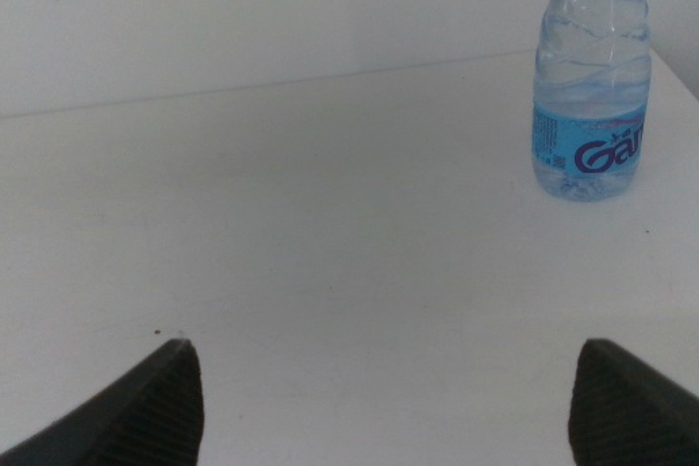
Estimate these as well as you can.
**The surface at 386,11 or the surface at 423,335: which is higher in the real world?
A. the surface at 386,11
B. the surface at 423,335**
A

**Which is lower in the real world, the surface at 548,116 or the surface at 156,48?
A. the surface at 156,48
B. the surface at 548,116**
A

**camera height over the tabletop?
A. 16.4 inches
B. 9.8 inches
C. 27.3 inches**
B

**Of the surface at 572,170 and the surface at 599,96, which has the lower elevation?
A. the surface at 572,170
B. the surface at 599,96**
A

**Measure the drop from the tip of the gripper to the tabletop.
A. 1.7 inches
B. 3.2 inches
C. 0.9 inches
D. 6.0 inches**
D

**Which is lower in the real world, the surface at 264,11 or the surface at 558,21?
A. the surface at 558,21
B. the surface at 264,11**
B

